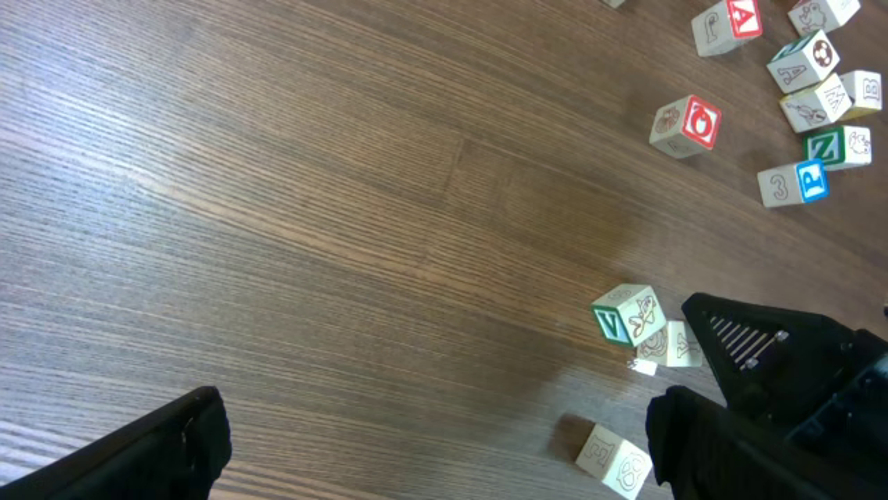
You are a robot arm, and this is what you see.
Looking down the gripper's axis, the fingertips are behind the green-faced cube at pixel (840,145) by 28.6 cm.
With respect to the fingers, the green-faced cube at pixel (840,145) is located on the right.
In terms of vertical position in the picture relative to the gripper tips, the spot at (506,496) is further down.
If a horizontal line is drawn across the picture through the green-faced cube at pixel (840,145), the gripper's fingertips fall below it.
